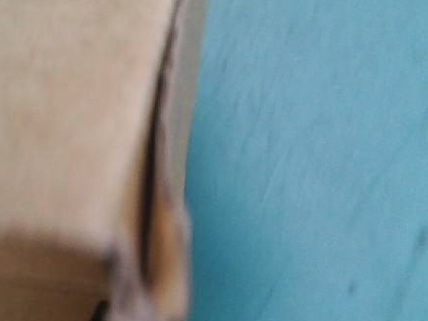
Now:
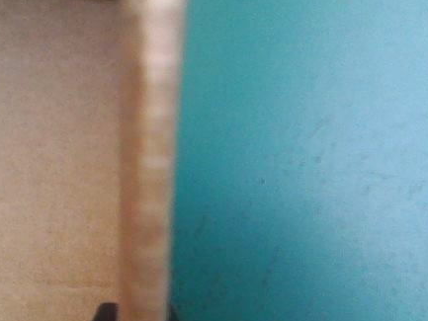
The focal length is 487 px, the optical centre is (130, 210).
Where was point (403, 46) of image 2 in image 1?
out of view
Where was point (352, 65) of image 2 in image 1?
out of view
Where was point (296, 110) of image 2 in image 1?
out of view
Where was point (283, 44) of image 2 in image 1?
out of view
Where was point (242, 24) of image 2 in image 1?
out of view
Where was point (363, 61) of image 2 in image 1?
out of view
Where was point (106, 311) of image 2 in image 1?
on the gripper
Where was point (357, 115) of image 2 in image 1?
out of view
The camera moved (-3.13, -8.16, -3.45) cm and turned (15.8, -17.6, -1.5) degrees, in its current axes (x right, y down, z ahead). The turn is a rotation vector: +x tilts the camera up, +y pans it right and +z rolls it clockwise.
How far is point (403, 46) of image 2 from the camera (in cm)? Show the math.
Match in image 1: out of view, so can't triangulate
Estimated depth ≈ 26.4 cm
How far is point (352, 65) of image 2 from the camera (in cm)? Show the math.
Match in image 1: out of view, so can't triangulate
Estimated depth ≈ 27.4 cm
